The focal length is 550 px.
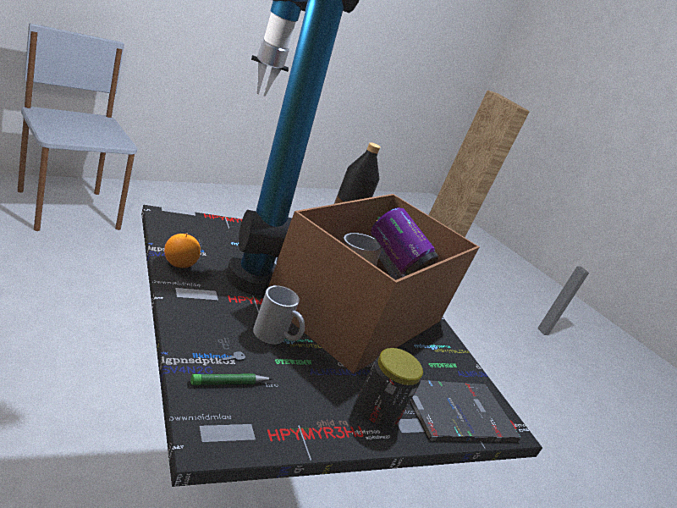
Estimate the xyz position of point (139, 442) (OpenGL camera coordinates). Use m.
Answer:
(-0.657, -0.621, -1.802)

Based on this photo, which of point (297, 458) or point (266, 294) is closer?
point (297, 458)

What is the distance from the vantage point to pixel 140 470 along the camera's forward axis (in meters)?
1.718

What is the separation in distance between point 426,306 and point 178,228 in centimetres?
61.7

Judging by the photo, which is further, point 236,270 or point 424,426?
point 236,270

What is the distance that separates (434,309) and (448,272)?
0.119 m

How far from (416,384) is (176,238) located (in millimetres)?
578

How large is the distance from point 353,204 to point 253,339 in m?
0.390

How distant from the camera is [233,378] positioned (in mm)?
922

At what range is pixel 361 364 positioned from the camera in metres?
1.076

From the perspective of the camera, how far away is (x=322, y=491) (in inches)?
74.20

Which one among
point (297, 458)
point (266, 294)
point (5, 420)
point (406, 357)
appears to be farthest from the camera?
point (5, 420)

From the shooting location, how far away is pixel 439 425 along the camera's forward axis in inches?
39.59

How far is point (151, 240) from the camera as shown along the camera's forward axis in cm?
123.0

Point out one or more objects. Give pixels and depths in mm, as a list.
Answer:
- marker (227, 379): 916 mm
- jar (404, 242): 1131 mm
- book (461, 412): 1060 mm

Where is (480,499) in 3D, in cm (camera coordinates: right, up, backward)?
(54.5, -94.5, -210.0)

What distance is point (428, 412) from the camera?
102.6 cm

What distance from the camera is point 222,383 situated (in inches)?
35.96
